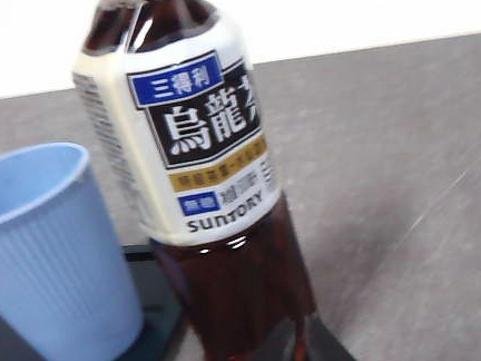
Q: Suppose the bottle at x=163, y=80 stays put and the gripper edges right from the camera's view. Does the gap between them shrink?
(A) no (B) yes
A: (A) no
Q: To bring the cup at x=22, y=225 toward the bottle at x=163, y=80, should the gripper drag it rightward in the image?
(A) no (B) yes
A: (B) yes
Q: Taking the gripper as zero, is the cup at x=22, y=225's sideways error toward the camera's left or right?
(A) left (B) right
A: (A) left
